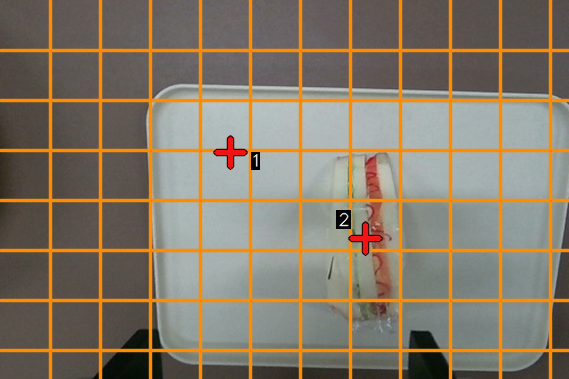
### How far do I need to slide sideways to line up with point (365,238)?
48 millimeters right, roughly.

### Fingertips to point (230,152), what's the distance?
Approximately 248 millimeters.

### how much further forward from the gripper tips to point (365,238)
167 millimeters ahead.

